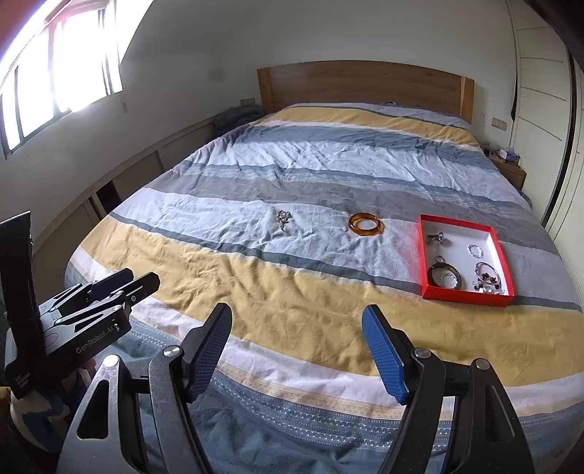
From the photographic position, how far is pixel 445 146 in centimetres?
97.1

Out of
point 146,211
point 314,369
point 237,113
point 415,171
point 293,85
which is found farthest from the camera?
point 237,113

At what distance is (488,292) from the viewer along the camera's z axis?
319mm

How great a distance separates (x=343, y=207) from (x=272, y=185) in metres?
0.25

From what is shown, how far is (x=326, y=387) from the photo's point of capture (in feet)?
0.85

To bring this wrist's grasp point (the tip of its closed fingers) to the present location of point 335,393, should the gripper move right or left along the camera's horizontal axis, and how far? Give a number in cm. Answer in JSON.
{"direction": "right", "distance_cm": 4.9}

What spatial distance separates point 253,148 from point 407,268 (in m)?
0.95

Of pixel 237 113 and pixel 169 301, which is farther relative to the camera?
pixel 237 113

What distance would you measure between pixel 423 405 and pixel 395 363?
2.4 cm

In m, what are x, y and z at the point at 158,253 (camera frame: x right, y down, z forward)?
(-0.350, 0.014, 0.495)

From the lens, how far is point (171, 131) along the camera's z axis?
1427mm

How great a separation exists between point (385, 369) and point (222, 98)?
242.8 centimetres

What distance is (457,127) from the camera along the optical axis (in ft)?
3.51

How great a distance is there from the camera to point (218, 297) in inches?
15.46

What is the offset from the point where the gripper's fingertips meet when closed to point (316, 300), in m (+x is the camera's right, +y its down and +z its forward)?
(0.031, 0.052, 0.242)

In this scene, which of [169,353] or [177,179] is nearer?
[169,353]

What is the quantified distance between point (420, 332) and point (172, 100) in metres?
2.05

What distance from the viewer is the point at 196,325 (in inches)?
13.88

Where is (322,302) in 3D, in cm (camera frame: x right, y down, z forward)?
(4.2, 9.0, 36.8)

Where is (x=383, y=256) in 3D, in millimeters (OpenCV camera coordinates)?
(174, 15, 434)

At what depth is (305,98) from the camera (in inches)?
64.18

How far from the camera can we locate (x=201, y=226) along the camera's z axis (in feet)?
1.86

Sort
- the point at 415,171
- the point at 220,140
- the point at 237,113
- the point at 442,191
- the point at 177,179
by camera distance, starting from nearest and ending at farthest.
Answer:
1. the point at 442,191
2. the point at 415,171
3. the point at 177,179
4. the point at 220,140
5. the point at 237,113

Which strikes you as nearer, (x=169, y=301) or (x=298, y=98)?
(x=169, y=301)

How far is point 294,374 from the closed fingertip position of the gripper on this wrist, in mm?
210

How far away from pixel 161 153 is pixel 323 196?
1525mm

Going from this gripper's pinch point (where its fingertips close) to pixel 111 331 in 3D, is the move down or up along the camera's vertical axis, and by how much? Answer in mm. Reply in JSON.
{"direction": "down", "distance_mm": 18}
